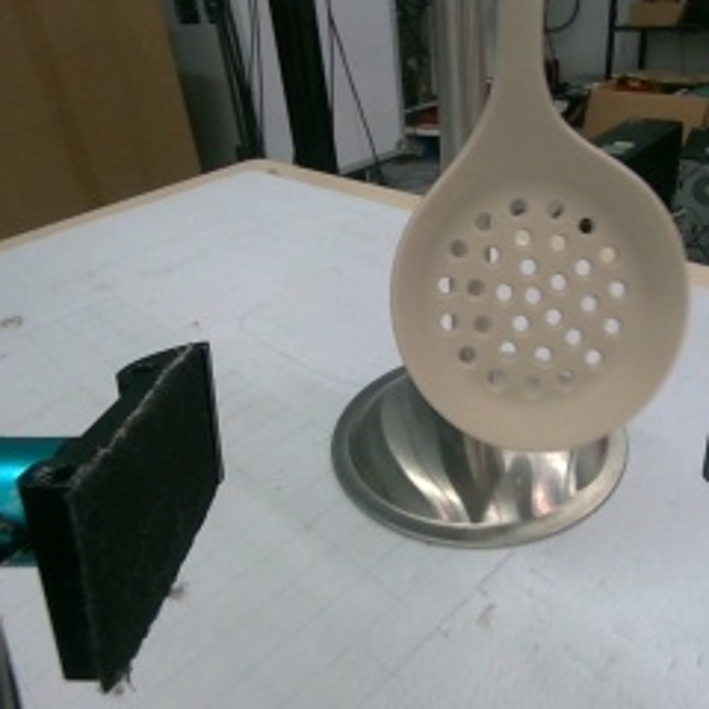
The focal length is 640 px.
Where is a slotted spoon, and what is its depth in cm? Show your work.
Location: (542, 273)
Endpoints: (434, 189), (686, 292)
Span in the image = sqrt((686 - 434)^2 + (292 - 189)^2) = 272 px
True span ≈ 9.3 cm
Depth = focal length * true span / span in the image = 640 * 9.3 / 272 = 21.9 cm
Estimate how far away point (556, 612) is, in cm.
24.0
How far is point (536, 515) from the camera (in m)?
0.276
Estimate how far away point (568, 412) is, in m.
0.243
